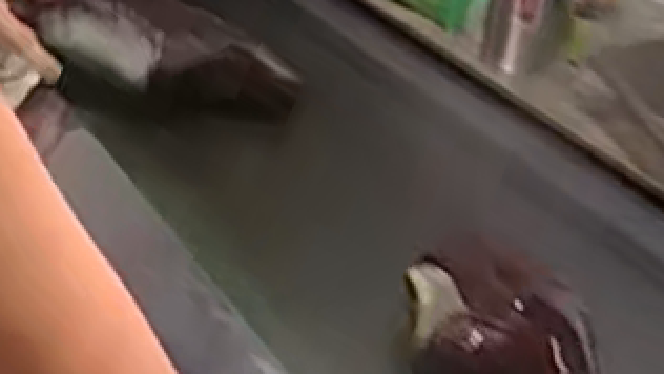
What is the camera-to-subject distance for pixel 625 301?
101.8 cm

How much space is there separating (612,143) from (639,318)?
0.854 feet

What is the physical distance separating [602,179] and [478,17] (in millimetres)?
276

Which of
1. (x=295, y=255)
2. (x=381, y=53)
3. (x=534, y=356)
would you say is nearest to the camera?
(x=534, y=356)

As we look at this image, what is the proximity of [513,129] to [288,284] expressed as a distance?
0.330 m

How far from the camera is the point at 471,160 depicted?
3.705ft

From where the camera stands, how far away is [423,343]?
0.861m

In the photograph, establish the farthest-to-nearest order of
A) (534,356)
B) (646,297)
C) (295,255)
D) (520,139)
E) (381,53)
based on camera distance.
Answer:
1. (381,53)
2. (520,139)
3. (295,255)
4. (646,297)
5. (534,356)

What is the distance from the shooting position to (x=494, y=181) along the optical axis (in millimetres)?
1085

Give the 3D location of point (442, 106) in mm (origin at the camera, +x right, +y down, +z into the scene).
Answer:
(123, -91, 1346)

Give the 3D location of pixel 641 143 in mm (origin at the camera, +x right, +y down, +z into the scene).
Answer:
(300, -42, 1175)

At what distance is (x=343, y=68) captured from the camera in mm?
1348

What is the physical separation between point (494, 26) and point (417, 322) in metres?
0.545

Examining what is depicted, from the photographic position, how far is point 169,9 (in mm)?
1215

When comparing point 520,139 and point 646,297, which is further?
point 520,139

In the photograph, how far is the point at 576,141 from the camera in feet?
4.085

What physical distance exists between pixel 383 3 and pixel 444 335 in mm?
731

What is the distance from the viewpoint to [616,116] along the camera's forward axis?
1.222 meters

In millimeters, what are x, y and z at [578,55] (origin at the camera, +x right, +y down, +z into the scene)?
(260, -138, 1273)

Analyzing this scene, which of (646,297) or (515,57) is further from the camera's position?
(515,57)

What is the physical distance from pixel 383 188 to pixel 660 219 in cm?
25.3

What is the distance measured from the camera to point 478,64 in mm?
1341

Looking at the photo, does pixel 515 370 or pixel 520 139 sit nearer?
pixel 515 370
